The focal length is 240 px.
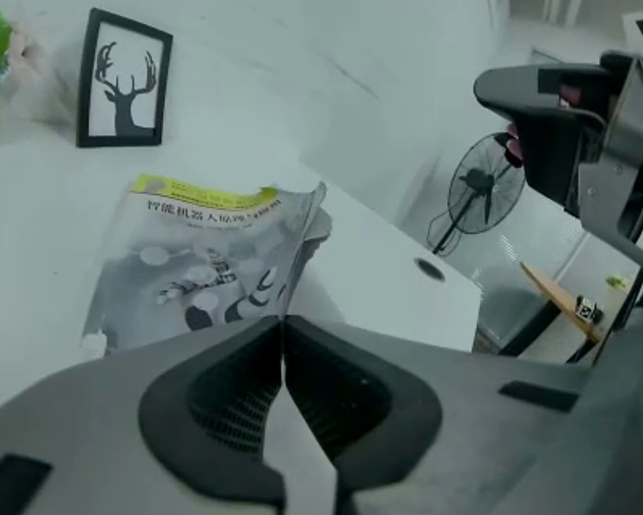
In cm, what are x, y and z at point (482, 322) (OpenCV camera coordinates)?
(148.0, 64.1, 216.0)

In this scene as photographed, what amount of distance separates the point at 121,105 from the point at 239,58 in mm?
269

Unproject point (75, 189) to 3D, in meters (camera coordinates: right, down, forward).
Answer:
(-0.262, -0.059, 0.176)

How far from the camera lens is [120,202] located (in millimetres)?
206

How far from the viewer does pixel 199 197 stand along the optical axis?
253 mm

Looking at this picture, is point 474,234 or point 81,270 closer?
point 81,270

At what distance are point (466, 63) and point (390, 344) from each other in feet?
6.21

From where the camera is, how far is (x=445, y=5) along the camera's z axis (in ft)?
2.24

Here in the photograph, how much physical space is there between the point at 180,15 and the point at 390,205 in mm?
1589

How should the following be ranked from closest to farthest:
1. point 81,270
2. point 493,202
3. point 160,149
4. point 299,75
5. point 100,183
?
point 81,270
point 100,183
point 160,149
point 299,75
point 493,202

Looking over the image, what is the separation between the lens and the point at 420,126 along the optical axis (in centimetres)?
122.4

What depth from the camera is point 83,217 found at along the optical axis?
16.5 cm

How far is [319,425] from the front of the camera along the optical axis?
10.0cm

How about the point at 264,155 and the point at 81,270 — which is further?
the point at 264,155

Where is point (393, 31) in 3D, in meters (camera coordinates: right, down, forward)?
(0.282, -0.742, 0.606)

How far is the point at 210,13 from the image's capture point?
271 mm

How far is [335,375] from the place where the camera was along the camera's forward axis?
0.09 meters

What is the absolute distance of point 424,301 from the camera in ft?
1.18

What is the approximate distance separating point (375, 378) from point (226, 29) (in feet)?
1.83

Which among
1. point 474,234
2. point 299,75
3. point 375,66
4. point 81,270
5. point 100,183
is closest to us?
point 81,270

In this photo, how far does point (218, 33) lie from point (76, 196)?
0.40 metres

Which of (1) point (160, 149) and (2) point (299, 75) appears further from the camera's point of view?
(2) point (299, 75)

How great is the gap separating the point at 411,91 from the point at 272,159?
801 mm
